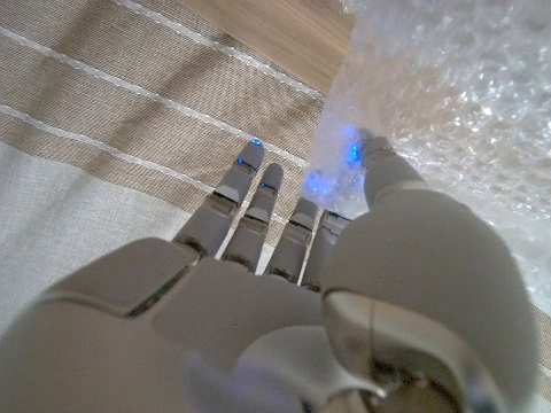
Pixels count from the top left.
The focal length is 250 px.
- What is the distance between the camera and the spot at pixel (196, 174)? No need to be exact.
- Roughly 482 millimetres from the viewpoint.
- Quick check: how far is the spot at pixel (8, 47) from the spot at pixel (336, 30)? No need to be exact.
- It's about 526 millimetres.
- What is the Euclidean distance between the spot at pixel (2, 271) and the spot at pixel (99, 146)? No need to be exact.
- I'd say 322 millimetres.
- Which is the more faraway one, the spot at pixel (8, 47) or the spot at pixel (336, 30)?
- The spot at pixel (8, 47) sits farther back.
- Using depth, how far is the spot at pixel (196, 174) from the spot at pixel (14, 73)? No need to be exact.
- I'd say 310 millimetres.
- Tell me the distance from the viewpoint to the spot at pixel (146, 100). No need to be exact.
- Looks like 456 millimetres.
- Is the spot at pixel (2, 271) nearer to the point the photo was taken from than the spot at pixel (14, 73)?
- No
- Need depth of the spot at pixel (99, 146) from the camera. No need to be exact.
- Close to 479 millimetres.
